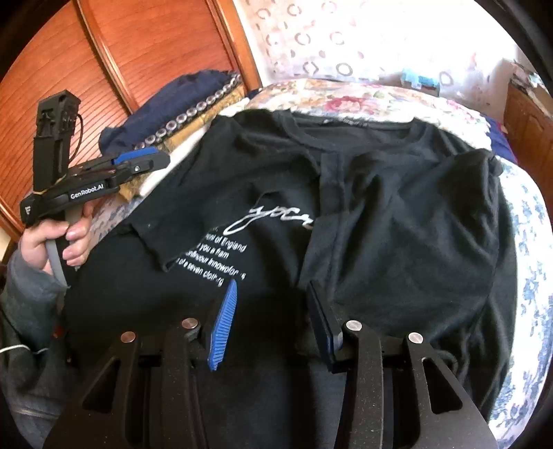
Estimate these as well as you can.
distance from camera to the spot at (x=176, y=220)? Answer in cm. Answer in JSON. Answer: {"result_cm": 21.0}
distance from camera to the spot at (x=411, y=246)? Answer in cm. Answer in JSON. Answer: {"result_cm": 12.6}
distance from camera to the spot at (x=346, y=99)? Answer in cm. Answer in JSON. Answer: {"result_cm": 86.8}
